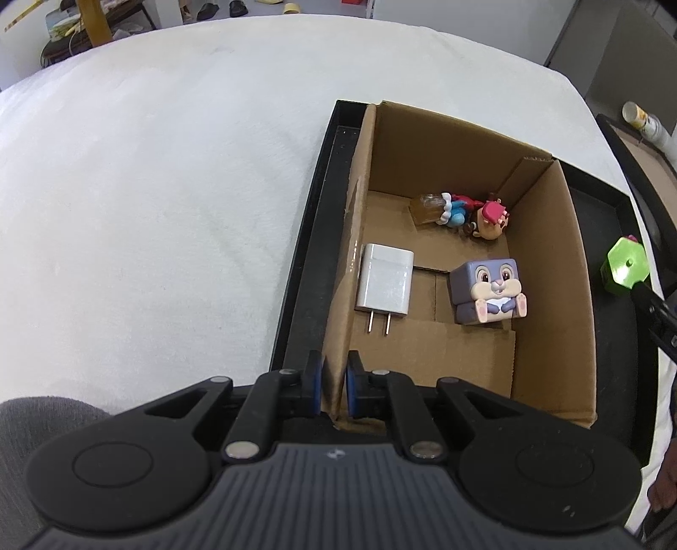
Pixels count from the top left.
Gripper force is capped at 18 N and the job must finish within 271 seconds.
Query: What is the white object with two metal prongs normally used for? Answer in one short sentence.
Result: It plugs into a wall outlet to charge electronic devices.
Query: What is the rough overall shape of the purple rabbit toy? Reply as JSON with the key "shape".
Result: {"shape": "cube"}
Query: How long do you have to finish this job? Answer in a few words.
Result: 271 seconds
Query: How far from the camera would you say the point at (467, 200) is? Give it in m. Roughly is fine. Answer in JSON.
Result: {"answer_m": 0.24}
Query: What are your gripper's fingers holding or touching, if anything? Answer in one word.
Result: Box
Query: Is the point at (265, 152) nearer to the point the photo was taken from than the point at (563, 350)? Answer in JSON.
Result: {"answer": false}
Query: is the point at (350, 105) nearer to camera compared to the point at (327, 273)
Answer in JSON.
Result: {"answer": false}
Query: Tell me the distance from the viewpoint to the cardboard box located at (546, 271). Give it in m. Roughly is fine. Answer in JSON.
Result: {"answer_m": 0.19}
